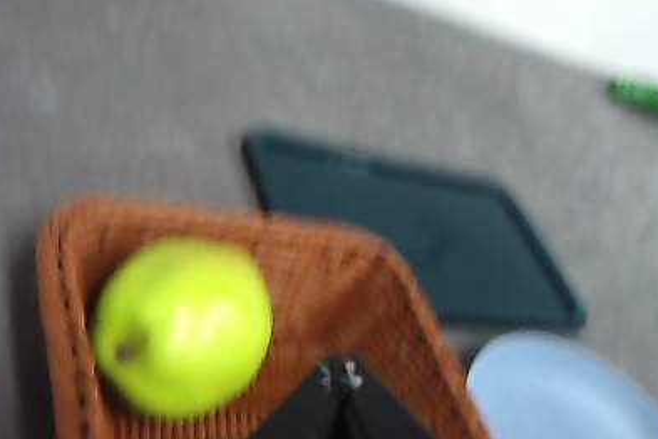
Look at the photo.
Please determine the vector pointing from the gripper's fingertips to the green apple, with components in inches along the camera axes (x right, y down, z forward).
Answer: [-2.3, 0.2, 6.3]
